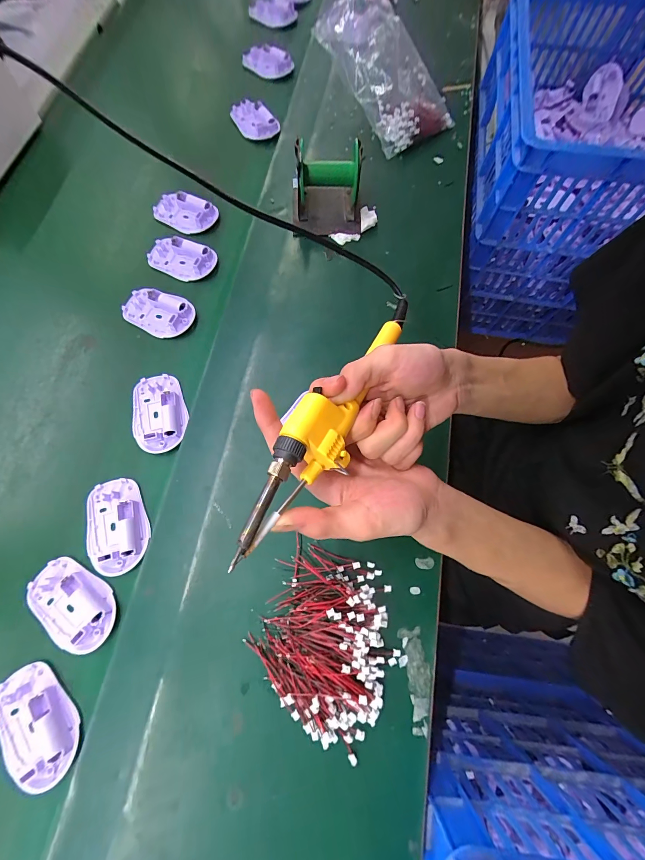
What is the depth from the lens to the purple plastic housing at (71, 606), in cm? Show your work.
Opposite edges: (37, 574), (107, 639)
Real size parallel to the image plane ≈ 9.2 cm
Apparent size = √((107 − 37)² + (639 − 574)²) = 96 px
Focal length ≈ 330 px
Depth = focal length × real size ÷ apparent size = 330 × 9.2 ÷ 96 = 31.6 cm
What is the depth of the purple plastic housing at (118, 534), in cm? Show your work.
Opposite edges: (118, 478), (118, 576)
Real size parallel to the image plane ≈ 10.3 cm
Apparent size = 576 − 478 = 98 px
Depth = focal length × real size ÷ apparent size = 330 × 10.3 ÷ 98 = 34.7 cm
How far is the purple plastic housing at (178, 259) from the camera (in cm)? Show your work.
Opposite edges: (151, 248), (213, 270)
Real size parallel to the image plane ≈ 9.1 cm
Apparent size = √((213 − 151)² + (270 − 248)²) = 66 px
Depth = focal length × real size ÷ apparent size = 330 × 9.1 ÷ 66 = 45.5 cm
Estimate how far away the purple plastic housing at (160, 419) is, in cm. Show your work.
Opposite edges: (161, 374), (161, 454)
Real size parallel to the image plane ≈ 9.4 cm
Apparent size = 454 − 374 = 80 px
Depth = focal length × real size ÷ apparent size = 330 × 9.4 ÷ 80 = 38.8 cm
